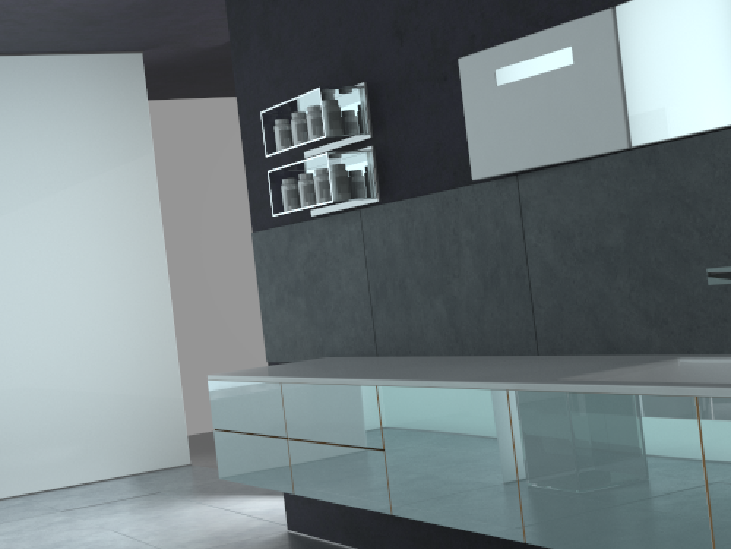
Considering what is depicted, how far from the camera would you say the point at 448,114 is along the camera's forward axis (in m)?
5.98

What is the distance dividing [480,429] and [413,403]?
461mm

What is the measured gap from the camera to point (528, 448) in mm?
4395

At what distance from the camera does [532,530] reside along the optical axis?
4421 millimetres

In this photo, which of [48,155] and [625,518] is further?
[48,155]

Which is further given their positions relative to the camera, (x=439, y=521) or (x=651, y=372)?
(x=439, y=521)

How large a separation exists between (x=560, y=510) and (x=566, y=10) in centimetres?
203

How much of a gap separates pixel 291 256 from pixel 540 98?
8.68 feet

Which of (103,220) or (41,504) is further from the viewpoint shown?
(103,220)

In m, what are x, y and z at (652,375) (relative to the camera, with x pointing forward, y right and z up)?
(4.57, 1.01, -0.36)

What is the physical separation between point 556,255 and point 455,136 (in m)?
0.90

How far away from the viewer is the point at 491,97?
5.47 metres

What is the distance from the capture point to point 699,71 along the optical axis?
4495 millimetres

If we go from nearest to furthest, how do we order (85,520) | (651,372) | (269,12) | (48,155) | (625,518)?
(625,518) → (651,372) → (269,12) → (85,520) → (48,155)

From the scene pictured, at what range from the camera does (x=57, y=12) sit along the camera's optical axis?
32.5 feet

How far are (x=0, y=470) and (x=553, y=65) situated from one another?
7.41m

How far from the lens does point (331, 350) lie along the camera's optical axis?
23.7 ft

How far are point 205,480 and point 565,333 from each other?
5907 millimetres

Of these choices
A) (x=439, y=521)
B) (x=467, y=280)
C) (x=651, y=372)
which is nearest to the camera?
(x=651, y=372)

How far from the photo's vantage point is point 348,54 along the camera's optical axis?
6740 mm

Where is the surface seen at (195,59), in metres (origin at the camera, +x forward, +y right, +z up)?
(12.51, -1.64, 2.07)

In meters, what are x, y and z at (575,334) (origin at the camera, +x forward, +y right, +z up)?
(5.28, 0.86, -0.24)

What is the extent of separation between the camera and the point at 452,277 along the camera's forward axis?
19.8 ft
